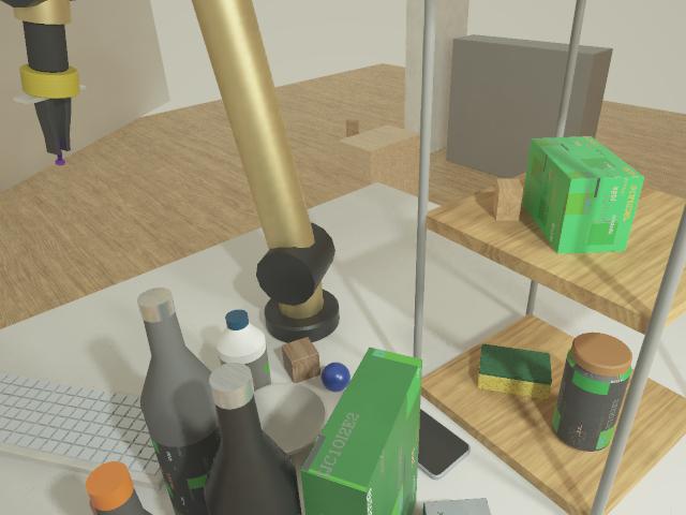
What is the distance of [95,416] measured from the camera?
741 mm

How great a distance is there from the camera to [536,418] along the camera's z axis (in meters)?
0.704

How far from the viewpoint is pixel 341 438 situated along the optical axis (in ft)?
1.435

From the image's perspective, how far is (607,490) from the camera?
542mm

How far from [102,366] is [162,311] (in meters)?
0.463

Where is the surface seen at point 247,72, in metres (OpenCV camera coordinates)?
(-0.126, -0.243, 0.704)

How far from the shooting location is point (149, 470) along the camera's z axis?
2.162ft

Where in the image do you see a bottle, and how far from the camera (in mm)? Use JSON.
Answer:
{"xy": [177, 406], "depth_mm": 503}

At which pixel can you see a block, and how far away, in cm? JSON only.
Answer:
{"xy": [507, 199], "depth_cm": 59.8}

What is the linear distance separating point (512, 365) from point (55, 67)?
80.7cm

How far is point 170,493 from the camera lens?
0.571 meters

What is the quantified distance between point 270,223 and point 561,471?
50.6 cm

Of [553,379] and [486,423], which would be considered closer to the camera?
[486,423]

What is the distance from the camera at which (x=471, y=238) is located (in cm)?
58.4

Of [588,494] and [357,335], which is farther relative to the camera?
[357,335]

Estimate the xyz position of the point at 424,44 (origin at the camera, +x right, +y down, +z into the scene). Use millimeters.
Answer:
(82, -213, 537)

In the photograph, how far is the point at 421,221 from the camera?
0.635 meters

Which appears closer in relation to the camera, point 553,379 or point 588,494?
point 588,494

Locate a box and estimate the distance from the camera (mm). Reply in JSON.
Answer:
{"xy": [580, 194], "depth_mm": 509}

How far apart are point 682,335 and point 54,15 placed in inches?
42.44
